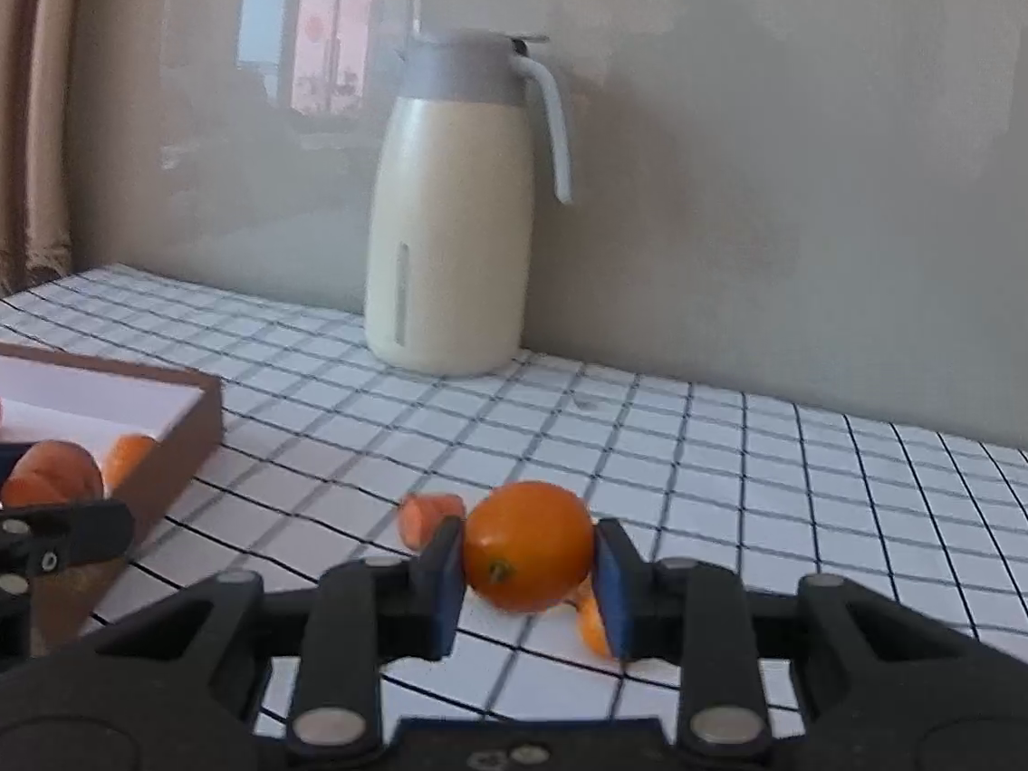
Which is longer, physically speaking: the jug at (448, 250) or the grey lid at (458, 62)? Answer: The jug
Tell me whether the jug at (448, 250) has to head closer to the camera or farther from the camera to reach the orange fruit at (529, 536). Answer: Closer
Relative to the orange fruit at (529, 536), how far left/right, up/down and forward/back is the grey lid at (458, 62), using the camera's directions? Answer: 5.3 centimeters to the left; 26.0 centimeters up; 32.5 centimeters forward
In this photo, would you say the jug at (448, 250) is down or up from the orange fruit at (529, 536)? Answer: Up
